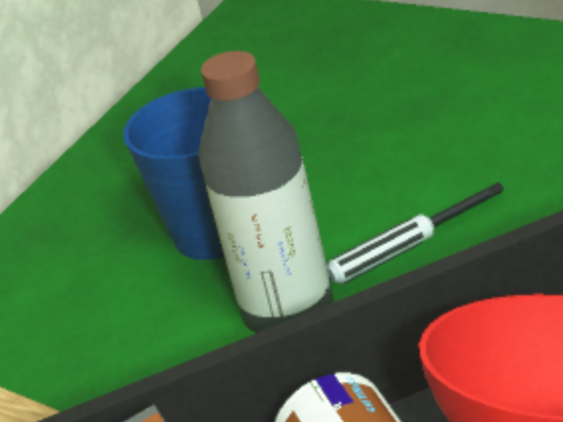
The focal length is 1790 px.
Query: How far off is pixel (238, 32) from whoever took this picture?
Result: 53.8 inches
Query: Which has the lower depth value, the screwdriver at (399, 238) or the bowl at (562, 377)?
Result: the bowl
Query: is pixel (439, 218) behind pixel (332, 419) depth-wise
Reply YES or NO.
Result: YES
Query: Of the two, pixel (6, 92) and the bottle at (260, 197), which one is farther back?
Result: pixel (6, 92)
Query: How far from the bowl at (562, 377) is pixel (6, 92)?
Result: 21.6 inches
